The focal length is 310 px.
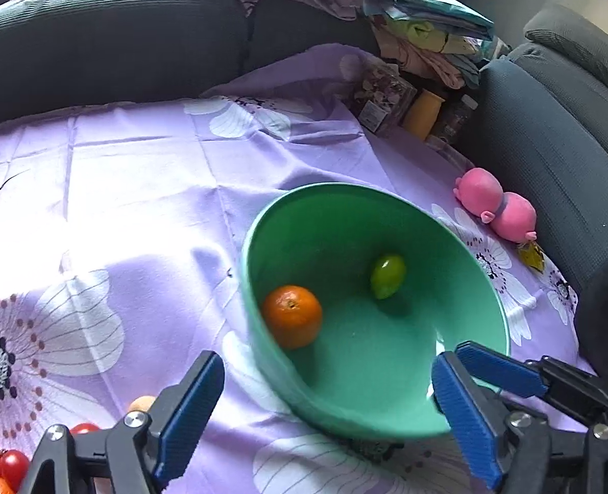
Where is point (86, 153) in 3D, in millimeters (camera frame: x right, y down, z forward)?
(-258, -114, 293)

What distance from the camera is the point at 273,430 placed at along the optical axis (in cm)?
15.2

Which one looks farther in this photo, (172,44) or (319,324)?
(172,44)

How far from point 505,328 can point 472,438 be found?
16.9 centimetres

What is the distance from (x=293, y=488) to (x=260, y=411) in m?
0.050

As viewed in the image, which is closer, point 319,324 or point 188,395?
point 188,395

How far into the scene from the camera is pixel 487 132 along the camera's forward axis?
613 millimetres

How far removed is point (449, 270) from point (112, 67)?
0.541 m

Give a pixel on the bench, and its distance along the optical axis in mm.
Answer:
[127, 184], 283 mm

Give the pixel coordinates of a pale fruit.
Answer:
(142, 404)

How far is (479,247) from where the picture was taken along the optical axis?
435mm

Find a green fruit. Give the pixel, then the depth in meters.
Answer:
(387, 275), 0.265 meters

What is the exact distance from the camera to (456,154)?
25.46 inches

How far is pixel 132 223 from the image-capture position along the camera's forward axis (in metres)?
0.254

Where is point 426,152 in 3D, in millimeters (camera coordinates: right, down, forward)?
(252, -203, 604)

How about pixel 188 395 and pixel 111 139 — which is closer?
pixel 188 395

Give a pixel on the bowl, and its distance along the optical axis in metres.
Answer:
[459, 246], 0.260 metres

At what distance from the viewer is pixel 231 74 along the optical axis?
48.8 cm

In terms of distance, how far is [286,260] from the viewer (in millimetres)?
255

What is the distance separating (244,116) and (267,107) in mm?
84

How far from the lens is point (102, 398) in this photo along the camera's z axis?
155 millimetres
